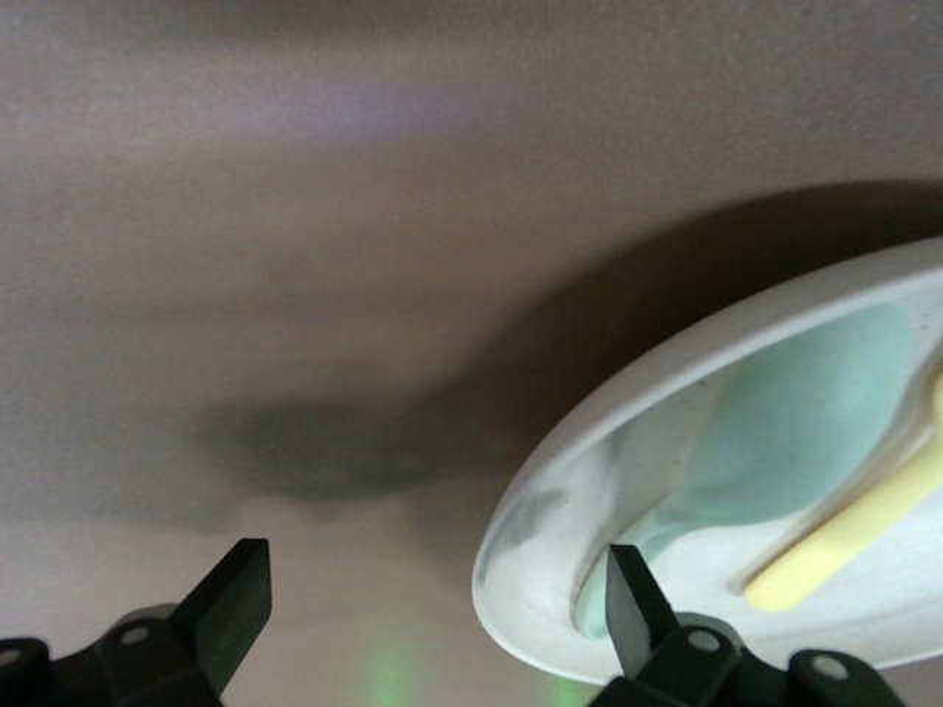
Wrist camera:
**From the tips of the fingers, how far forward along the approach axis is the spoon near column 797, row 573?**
0.029 metres

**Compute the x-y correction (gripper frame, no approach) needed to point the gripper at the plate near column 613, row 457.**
0.046 metres to the right / 0.038 metres up

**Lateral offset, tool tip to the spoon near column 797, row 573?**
0.120 metres to the right

